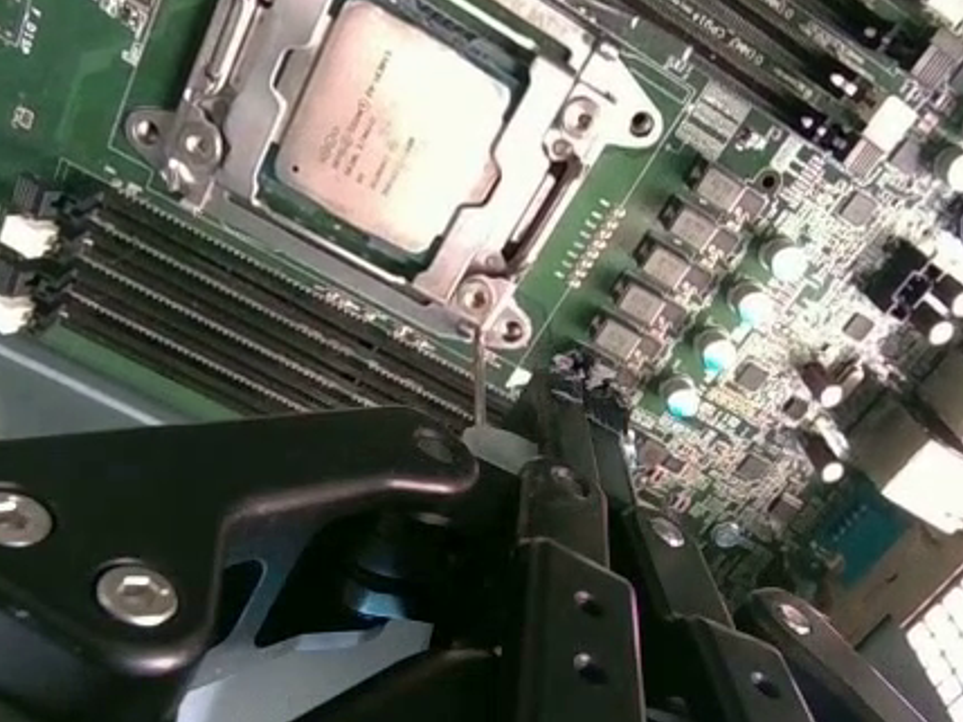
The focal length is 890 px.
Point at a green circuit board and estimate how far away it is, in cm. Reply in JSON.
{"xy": [19, 50], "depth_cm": 18.9}
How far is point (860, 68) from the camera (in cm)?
18.2
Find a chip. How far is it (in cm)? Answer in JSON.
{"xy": [394, 129], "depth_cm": 18.9}
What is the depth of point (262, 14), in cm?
17.9
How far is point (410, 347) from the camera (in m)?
0.221
